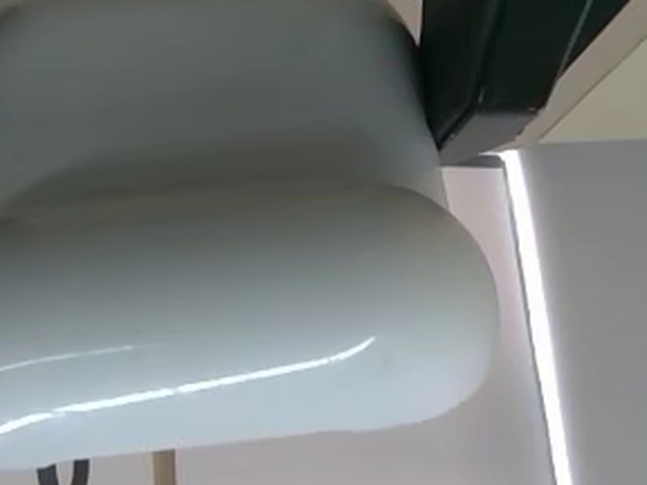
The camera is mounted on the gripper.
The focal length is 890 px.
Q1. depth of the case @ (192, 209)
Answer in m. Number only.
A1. 0.076

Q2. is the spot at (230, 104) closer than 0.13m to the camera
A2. Yes.

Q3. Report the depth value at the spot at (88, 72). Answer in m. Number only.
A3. 0.086

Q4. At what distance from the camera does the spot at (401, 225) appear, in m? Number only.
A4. 0.077

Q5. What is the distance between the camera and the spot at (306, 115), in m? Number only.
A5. 0.086

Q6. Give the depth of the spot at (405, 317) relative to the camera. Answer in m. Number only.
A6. 0.074

